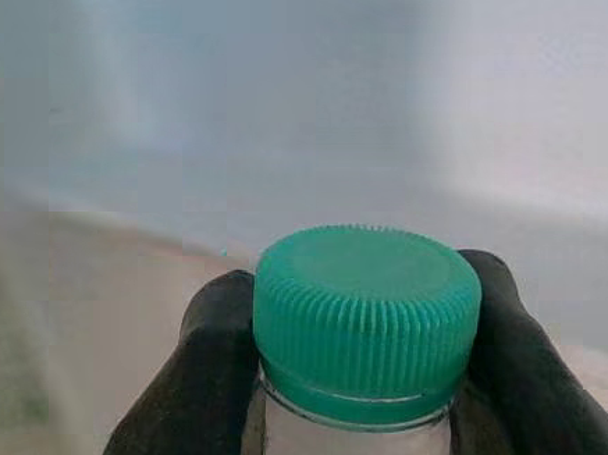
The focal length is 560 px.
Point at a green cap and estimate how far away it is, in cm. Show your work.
Pixel: (366, 312)
Endpoints: (253, 318), (473, 337)
Apparent size = √((473 − 253)² + (337 − 318)²) = 221 px
Real size ≈ 2.8 cm
Depth = focal length × real size ÷ apparent size = 560 × 2.8 ÷ 221 = 7.1 cm
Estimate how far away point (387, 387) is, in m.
0.068
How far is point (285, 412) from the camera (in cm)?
7.4
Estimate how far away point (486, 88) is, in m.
0.158
